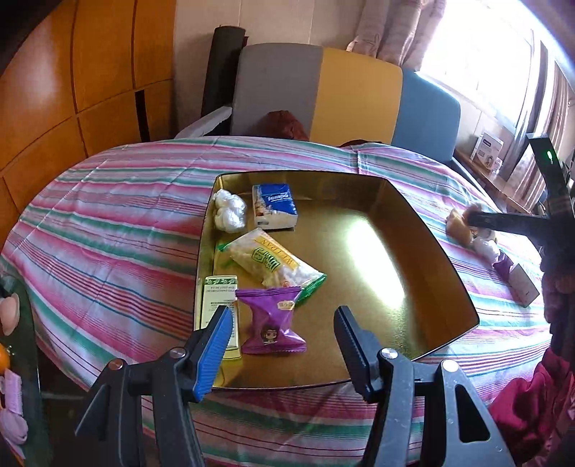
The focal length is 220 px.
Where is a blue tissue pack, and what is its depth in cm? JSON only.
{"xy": [274, 205], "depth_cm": 27.6}
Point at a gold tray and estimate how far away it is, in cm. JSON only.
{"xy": [413, 237], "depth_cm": 27.6}
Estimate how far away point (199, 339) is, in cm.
8.4
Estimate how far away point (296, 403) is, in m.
0.16
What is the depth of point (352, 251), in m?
0.28
